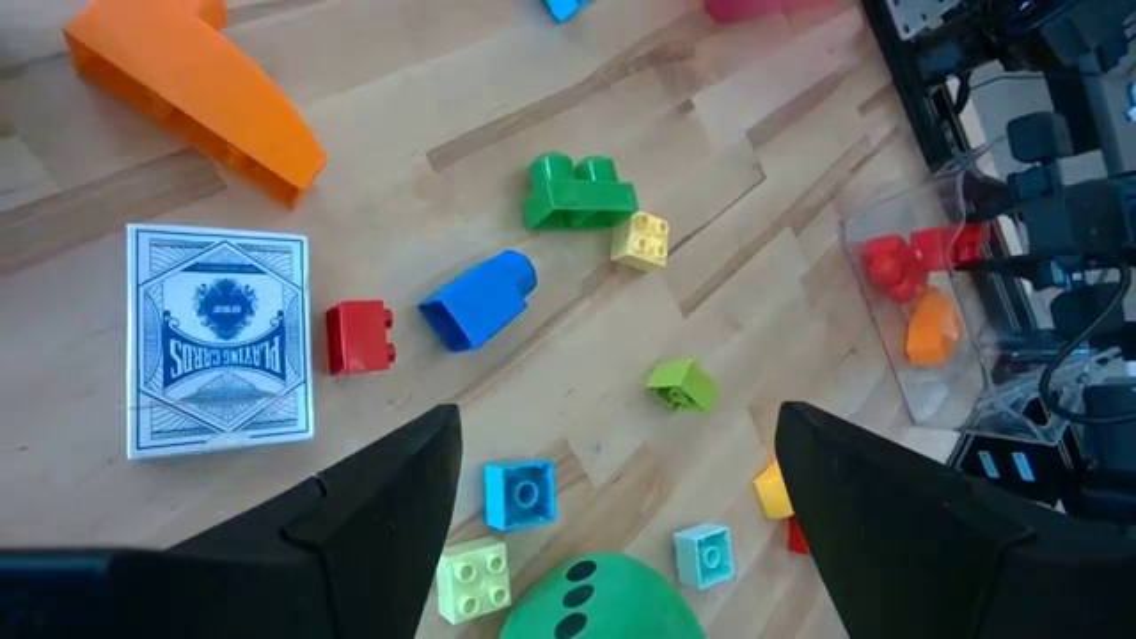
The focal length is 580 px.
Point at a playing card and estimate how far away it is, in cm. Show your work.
Position in the image: (219, 338)
Endpoints: (220, 229), (220, 449)
Apparent span = 449 - 229 = 220 px
Physical span ≈ 9.1 cm
Depth = focal length × physical span / apparent span = 580 × 9.1 / 220 = 24.0 cm
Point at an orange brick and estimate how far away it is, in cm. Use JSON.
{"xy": [197, 89], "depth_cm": 22.8}
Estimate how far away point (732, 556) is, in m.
0.407
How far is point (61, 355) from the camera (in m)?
0.221
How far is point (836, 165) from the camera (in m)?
0.541
